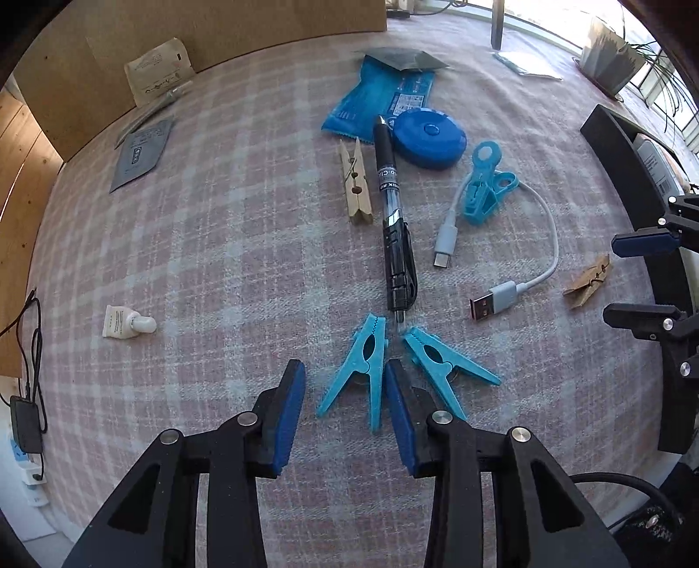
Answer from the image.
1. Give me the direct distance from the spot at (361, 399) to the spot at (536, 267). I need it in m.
I get 0.119 m.
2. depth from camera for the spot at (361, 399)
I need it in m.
About 0.116 m from the camera.
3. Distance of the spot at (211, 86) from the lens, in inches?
About 7.3 in from the camera.
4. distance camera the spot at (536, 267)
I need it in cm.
It's about 12.4 cm away.
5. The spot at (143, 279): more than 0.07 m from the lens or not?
yes
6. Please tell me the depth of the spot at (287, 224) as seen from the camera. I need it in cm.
Approximately 13.9 cm.
